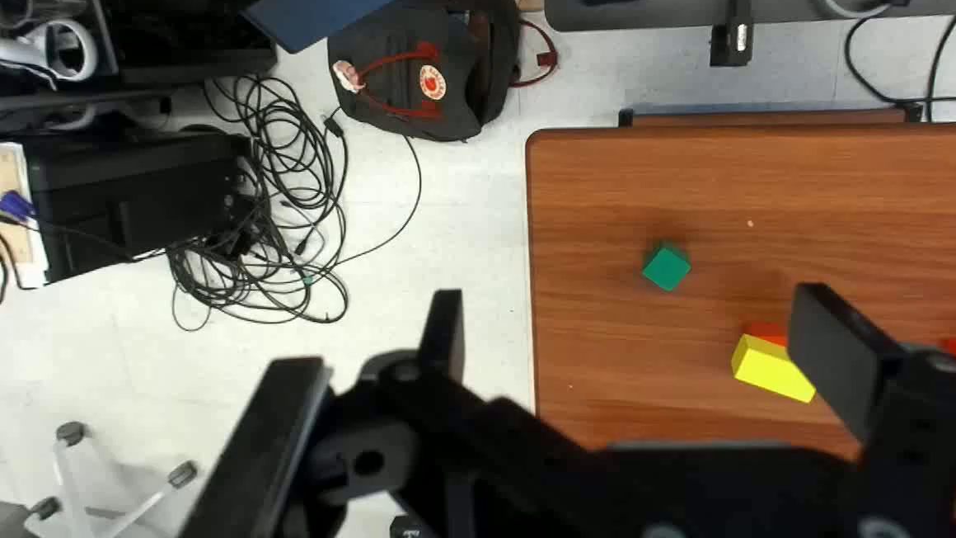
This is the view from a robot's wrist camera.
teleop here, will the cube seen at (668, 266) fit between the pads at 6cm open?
Yep
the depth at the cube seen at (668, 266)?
~51.8cm
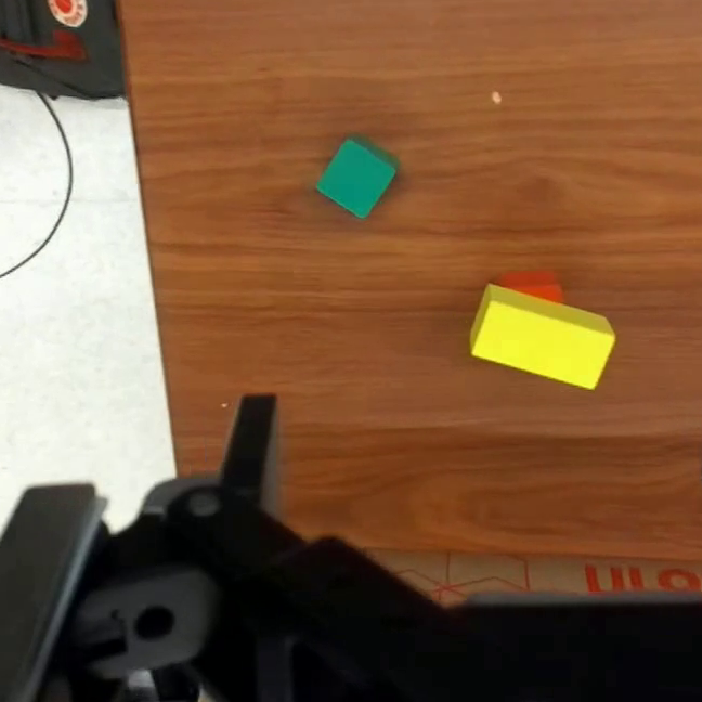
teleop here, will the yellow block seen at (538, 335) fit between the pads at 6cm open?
Yep
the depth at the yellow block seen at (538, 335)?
~37.4cm
